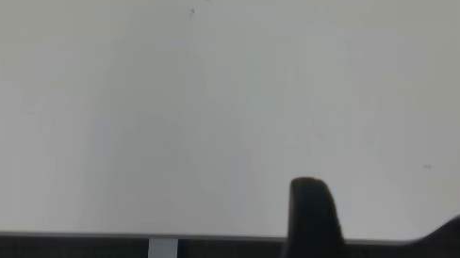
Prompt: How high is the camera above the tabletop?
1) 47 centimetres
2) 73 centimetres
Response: 1) 47 centimetres

